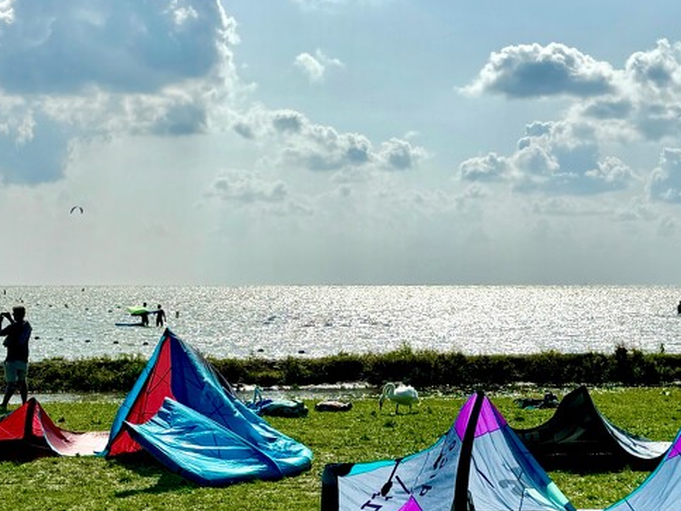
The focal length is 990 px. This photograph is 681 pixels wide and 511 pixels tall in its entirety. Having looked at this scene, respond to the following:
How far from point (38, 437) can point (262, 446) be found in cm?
395

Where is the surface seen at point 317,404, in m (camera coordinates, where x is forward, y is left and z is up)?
(25.64, 0.60, -3.83)

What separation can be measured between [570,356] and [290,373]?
10371 mm

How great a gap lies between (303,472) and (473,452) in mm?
4690

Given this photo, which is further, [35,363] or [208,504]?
[35,363]

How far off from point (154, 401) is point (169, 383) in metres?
0.42

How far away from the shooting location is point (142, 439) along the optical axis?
1498cm

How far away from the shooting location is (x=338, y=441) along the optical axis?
18732 mm

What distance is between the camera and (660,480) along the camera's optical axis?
11029 mm

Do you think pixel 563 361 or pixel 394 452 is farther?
pixel 563 361

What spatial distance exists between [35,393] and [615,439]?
70.4 feet

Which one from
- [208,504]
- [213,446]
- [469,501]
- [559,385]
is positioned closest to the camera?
[469,501]

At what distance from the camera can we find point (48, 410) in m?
25.6

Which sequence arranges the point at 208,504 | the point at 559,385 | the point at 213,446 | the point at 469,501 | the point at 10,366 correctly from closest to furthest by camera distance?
1. the point at 469,501
2. the point at 208,504
3. the point at 213,446
4. the point at 10,366
5. the point at 559,385

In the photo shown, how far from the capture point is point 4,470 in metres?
15.3

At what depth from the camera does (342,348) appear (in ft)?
224

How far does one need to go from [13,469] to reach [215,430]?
315cm

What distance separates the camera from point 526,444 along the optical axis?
1607cm

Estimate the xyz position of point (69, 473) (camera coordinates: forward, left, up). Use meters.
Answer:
(15.09, 4.08, -3.29)

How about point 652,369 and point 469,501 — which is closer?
point 469,501

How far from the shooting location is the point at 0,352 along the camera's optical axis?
5677cm

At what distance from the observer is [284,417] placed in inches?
908

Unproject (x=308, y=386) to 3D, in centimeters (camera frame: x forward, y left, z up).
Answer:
(3451, 110, -452)
